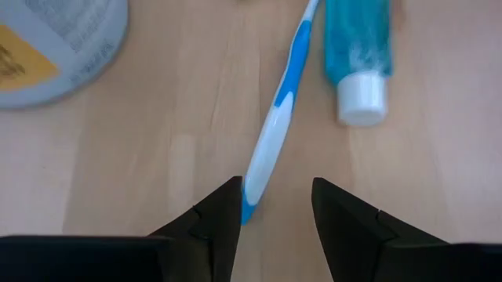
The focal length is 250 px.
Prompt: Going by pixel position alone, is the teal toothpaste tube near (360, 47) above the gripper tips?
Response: Yes.

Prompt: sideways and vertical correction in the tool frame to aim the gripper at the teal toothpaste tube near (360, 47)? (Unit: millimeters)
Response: Go 44 millimeters to the right and 58 millimeters up.

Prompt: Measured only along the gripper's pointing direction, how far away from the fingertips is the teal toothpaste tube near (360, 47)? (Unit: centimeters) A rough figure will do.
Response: 4 centimeters forward.

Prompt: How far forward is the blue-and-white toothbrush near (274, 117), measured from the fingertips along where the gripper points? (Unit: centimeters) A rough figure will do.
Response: Around 3 centimeters to go.

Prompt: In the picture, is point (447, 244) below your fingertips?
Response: Yes.

